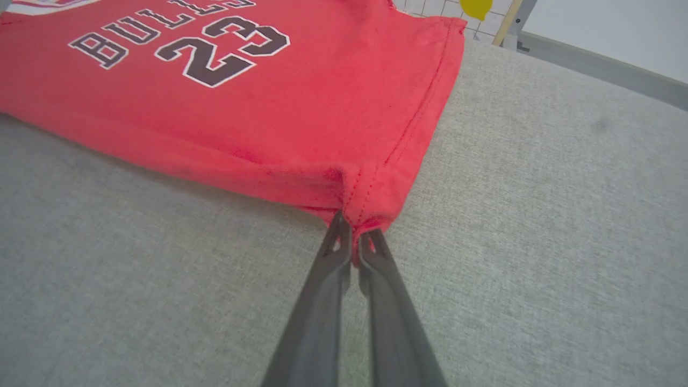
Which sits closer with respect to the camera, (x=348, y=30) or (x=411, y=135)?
(x=411, y=135)

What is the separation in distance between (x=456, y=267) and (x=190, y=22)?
11.14 inches

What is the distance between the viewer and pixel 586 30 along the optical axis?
2.319 feet

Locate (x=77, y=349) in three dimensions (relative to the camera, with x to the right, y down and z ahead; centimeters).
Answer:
(-12.9, 7.6, 12.1)

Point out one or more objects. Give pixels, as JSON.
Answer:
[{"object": "hem", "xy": [371, 214]}]

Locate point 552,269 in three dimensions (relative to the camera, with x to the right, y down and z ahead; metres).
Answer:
(0.112, 0.042, 0.141)

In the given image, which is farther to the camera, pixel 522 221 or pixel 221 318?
pixel 522 221

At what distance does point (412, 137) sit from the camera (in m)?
0.169

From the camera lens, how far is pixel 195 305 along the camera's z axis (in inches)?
5.08

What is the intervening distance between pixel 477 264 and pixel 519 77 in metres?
0.184

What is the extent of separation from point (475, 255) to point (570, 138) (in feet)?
0.428

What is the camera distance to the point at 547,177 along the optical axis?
0.565 feet

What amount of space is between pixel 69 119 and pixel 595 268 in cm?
33.2

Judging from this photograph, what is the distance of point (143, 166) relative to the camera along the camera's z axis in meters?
0.158

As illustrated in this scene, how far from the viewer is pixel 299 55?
20.6cm

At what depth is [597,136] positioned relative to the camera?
0.196 m

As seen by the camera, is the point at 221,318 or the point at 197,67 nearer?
the point at 221,318

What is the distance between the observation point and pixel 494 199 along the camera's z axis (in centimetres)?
16.1
